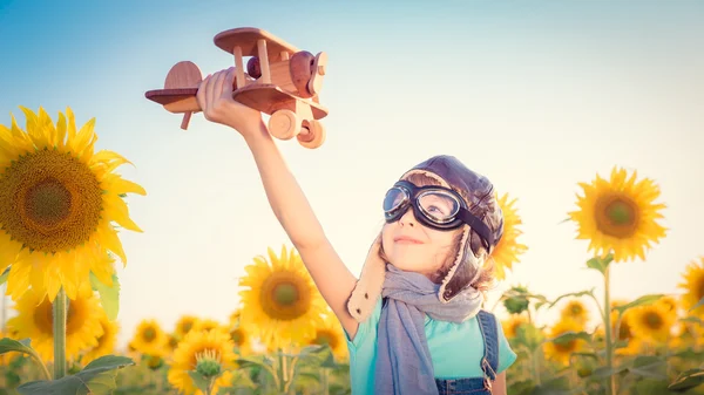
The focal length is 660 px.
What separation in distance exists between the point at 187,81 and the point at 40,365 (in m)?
1.25

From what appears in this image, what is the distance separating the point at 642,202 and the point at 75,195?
4272mm

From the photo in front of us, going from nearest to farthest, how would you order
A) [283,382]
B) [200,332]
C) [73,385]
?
[73,385] < [283,382] < [200,332]

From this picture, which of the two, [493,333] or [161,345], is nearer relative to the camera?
[493,333]

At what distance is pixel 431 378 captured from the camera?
2703mm

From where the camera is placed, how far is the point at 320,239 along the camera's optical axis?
9.11 feet

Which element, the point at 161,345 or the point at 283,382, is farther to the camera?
the point at 161,345

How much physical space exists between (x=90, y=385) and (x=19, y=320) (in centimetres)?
245

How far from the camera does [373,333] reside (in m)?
2.88

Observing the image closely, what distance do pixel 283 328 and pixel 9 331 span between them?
1.85 meters

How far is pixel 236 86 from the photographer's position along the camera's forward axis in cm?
259

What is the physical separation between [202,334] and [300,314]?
954 millimetres

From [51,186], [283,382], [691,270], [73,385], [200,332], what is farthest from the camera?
[691,270]

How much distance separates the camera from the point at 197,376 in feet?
14.8

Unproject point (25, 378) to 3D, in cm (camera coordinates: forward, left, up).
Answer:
(575, 286, -158)

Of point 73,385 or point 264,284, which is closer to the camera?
point 73,385

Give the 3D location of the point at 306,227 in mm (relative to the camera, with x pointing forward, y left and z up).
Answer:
(2715, 186, -126)

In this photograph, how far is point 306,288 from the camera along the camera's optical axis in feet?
15.8

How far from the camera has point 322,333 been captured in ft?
18.6

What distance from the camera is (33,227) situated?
2775mm

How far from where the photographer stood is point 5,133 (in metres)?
2.71

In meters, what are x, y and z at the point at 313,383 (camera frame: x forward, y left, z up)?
(5.87, 0.34, -1.66)

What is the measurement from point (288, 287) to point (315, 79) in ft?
8.59
